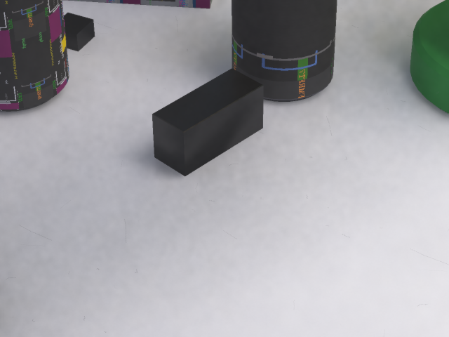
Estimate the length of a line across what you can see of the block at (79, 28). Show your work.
True size ≈ 2.7 cm
Edge pixels: (78, 15), (81, 49)
Size in pixels = √((81 - 78)² + (49 - 15)²) = 34 px
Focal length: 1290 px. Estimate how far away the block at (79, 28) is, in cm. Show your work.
Distance = focal length × true size / size in pixels = 1290 × 2.7 / 34 = 102.4 cm
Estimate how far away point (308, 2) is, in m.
0.87
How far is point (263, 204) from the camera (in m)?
0.83
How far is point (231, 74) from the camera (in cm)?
88.6
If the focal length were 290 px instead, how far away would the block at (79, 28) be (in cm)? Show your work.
Distance = focal length × true size / size in pixels = 290 × 2.7 / 34 = 23.0 cm
